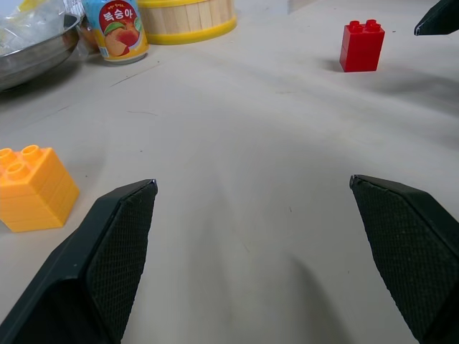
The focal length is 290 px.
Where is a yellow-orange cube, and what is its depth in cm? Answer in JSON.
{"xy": [32, 188], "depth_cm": 14.5}
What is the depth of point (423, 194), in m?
0.074
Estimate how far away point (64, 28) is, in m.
0.352
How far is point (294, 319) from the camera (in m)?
0.111
